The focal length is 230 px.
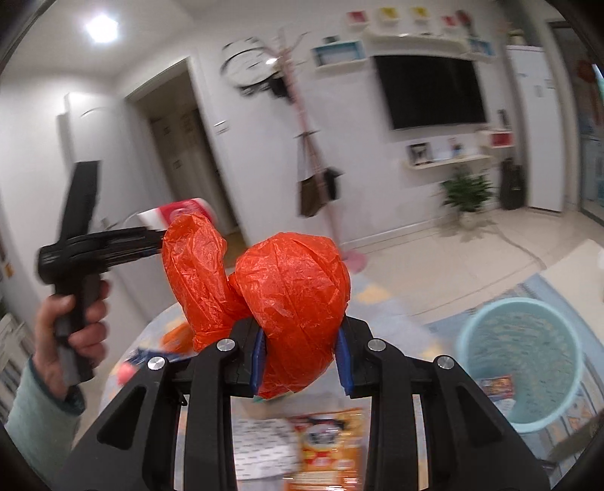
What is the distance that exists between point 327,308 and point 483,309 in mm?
399

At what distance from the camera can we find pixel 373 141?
159.1 centimetres

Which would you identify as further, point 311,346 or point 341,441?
point 341,441

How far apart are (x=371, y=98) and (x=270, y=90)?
751 mm

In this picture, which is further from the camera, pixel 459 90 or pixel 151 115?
pixel 151 115

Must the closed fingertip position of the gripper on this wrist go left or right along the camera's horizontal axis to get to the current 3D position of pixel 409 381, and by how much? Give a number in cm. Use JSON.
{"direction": "right", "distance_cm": 3.2}

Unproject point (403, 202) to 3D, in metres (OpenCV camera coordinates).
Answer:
(0.840, -0.361, 1.788)

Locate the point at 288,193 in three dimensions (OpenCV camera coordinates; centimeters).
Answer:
(-10.8, -40.7, 177.5)

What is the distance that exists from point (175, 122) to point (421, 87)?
3.04m

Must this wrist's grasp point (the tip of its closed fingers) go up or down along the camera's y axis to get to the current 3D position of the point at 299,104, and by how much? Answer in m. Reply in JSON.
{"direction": "up", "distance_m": 0.932}

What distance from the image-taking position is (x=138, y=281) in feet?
4.55

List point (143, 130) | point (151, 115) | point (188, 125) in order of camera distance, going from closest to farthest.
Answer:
1. point (143, 130)
2. point (151, 115)
3. point (188, 125)

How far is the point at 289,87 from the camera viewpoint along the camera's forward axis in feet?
4.12

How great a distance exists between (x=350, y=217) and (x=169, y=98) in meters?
2.85

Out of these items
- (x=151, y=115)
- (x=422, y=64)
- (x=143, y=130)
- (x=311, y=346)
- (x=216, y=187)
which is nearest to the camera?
(x=311, y=346)

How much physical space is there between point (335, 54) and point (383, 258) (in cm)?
160.6

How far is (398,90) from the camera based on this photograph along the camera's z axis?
53.20 inches

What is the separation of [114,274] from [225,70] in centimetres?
168.3

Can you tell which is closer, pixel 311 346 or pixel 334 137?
pixel 311 346

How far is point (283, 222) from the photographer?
1882mm

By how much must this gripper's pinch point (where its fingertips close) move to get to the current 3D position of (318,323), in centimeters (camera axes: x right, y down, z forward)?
(0.5, -0.5, -3.9)

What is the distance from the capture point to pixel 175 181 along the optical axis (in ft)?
9.46

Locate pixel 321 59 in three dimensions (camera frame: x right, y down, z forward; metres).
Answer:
(0.143, -1.358, 1.295)

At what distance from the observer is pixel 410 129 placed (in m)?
1.53

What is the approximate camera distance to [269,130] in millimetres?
1568

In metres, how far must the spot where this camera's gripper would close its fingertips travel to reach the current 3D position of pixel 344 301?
0.04

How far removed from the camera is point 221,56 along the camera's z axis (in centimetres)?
127.4
